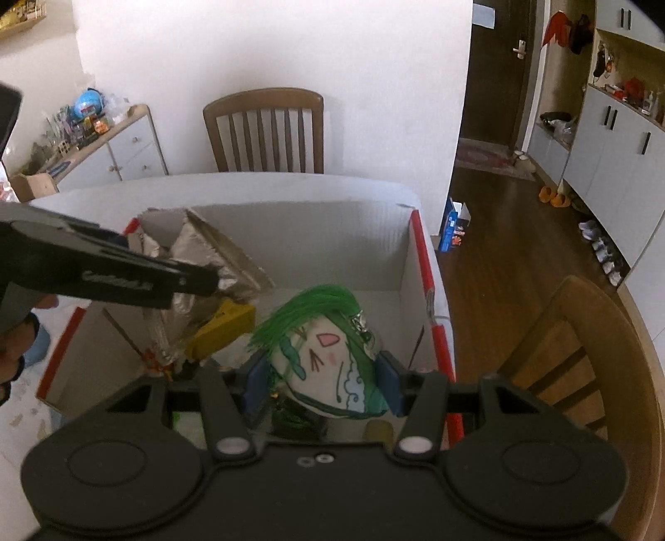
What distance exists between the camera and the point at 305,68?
927mm

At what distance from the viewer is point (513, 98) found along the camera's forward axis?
203.9cm

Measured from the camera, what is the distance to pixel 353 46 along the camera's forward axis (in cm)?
85.1

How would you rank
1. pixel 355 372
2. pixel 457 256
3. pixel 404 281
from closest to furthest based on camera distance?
pixel 355 372
pixel 404 281
pixel 457 256

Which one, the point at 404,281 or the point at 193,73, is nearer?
the point at 404,281

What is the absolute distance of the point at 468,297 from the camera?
129.5 cm

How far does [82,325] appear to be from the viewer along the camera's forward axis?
197 millimetres

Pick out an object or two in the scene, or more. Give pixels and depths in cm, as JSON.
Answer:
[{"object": "wooden chair", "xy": [266, 129], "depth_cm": 108.0}, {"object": "white plush doll", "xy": [328, 357], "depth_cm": 13.5}]

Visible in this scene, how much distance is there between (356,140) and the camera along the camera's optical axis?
1138 mm

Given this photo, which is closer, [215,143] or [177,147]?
[215,143]

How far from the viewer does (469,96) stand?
2.122 metres

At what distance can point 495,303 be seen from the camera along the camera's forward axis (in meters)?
1.266

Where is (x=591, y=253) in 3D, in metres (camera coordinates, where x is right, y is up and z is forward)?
(1.735, 0.204, 1.471)

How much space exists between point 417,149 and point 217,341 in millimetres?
1154

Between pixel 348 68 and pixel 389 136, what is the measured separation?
0.321 metres

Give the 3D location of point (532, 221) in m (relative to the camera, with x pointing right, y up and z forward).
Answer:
(1.348, 0.415, 1.679)

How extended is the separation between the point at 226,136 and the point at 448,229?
3.567 feet

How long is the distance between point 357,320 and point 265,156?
117.7 cm
